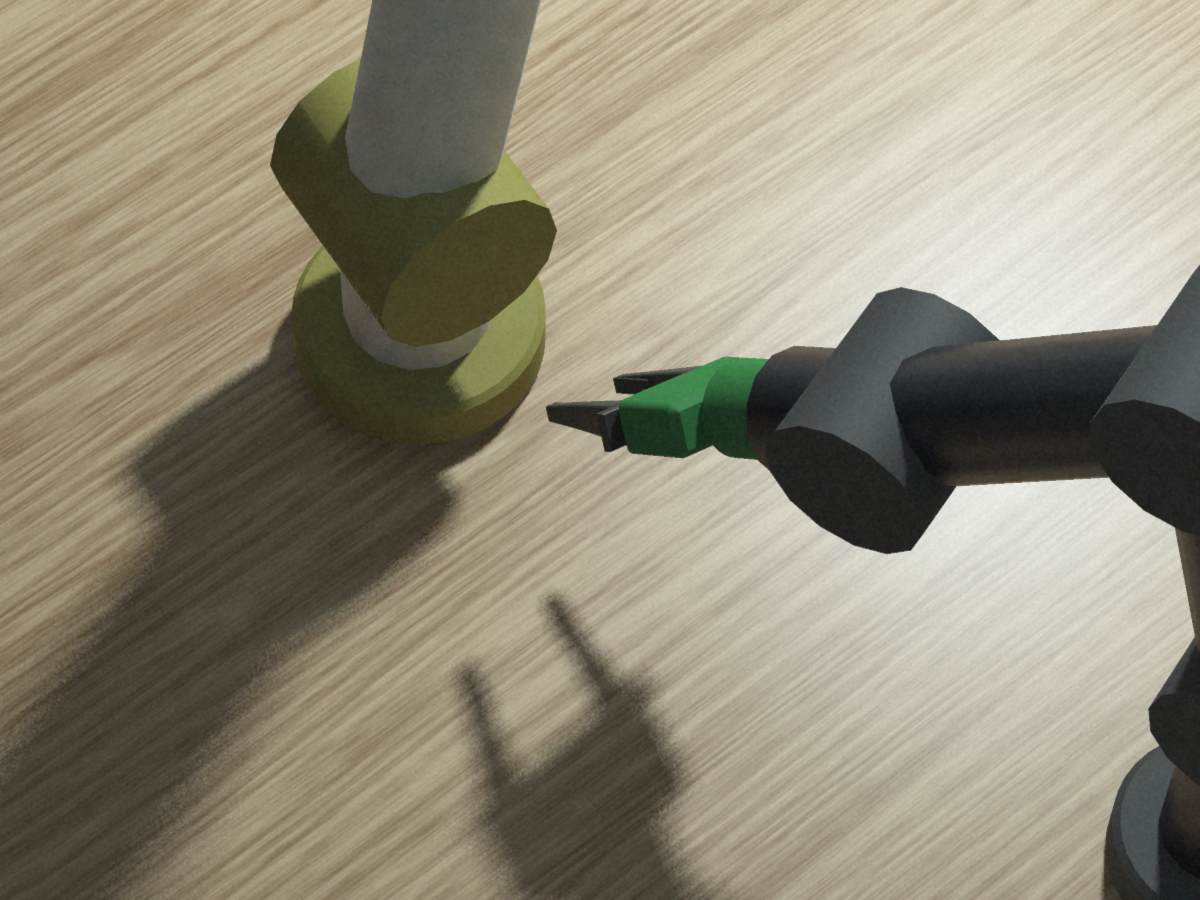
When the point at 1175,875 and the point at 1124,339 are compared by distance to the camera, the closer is the point at 1124,339.
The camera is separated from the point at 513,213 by 1.97 meters.
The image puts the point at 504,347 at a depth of 2.09 meters.
